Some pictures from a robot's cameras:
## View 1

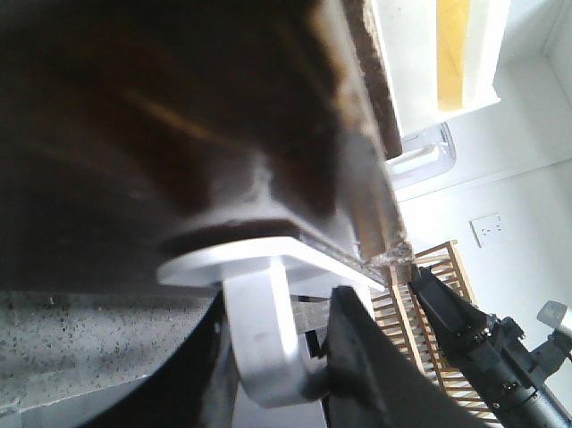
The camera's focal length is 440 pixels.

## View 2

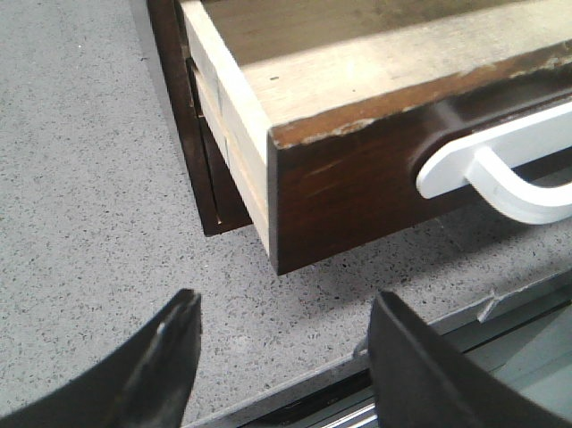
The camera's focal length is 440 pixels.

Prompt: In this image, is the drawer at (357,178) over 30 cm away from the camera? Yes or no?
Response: No.

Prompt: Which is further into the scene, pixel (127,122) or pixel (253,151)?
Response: Pixel (127,122).

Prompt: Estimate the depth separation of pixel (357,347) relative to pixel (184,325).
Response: Approximately 18.6 cm.

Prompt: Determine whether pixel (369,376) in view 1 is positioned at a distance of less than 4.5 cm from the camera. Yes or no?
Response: No.

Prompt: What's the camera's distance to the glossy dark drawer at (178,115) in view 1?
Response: Approximately 4.9 cm.

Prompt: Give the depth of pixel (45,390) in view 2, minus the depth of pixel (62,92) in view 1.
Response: 22.1 cm.

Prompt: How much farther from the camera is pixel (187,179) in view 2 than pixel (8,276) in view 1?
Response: 15.5 cm.

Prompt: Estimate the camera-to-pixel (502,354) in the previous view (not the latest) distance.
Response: Approximately 41.5 cm.

